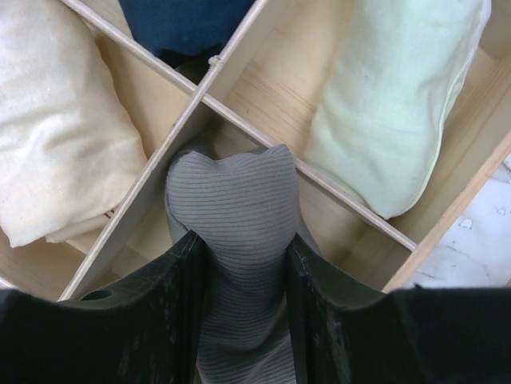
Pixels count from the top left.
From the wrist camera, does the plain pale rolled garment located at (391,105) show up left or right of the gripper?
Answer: right
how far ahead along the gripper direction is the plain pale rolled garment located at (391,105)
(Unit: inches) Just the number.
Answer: 1.0
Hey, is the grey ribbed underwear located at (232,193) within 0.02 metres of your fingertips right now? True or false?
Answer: false
